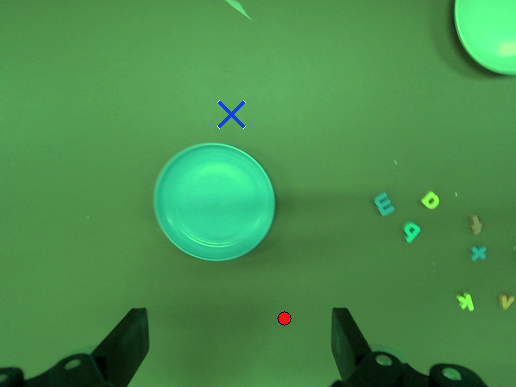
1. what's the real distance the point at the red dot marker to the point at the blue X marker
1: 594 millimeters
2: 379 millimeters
2
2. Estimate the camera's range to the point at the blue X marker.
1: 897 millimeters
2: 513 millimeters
2
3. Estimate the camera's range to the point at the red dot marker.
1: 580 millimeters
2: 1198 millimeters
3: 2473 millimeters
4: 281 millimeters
1
